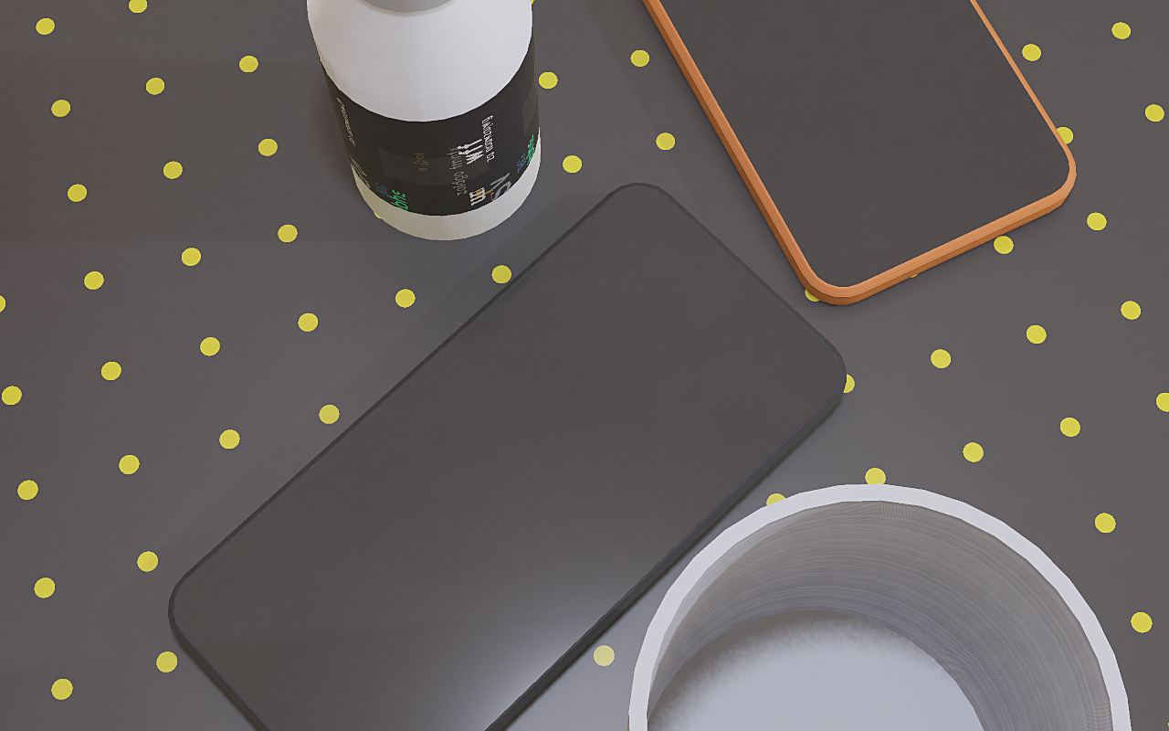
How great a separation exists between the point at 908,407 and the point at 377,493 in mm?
125

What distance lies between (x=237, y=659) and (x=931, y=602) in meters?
0.151

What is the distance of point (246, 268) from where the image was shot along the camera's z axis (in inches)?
17.70

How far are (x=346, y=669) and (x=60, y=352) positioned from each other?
0.106 meters

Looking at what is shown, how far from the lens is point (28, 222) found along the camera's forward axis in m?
0.454

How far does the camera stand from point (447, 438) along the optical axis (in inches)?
16.80

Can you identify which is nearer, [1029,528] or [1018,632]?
[1018,632]

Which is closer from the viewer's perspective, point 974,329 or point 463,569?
point 463,569

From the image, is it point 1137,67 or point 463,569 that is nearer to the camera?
point 463,569

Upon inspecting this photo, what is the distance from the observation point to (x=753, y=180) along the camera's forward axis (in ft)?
1.472

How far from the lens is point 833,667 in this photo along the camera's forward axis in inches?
16.27

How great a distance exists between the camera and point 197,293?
44.8 cm

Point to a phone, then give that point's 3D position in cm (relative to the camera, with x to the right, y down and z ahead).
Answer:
(513, 485), at (-1.6, 2.7, 42.3)

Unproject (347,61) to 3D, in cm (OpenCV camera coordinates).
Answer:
(-4.8, -6.2, 38.0)

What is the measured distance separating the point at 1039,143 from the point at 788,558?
0.144 metres

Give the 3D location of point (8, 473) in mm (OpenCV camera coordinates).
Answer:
(-134, 25, 433)

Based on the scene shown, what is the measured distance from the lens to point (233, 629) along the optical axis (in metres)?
0.413

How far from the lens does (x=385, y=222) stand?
0.453 meters
